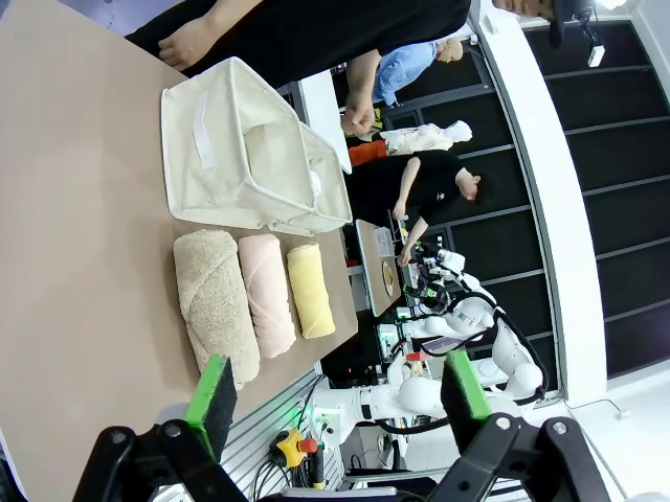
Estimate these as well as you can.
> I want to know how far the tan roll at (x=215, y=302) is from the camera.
46.5 centimeters
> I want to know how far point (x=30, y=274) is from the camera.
27.8 centimeters
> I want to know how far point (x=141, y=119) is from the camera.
47.2 centimeters
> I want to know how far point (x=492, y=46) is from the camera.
371.1 centimeters
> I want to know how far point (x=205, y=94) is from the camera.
50.0 centimeters
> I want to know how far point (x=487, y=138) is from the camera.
394.1 centimeters
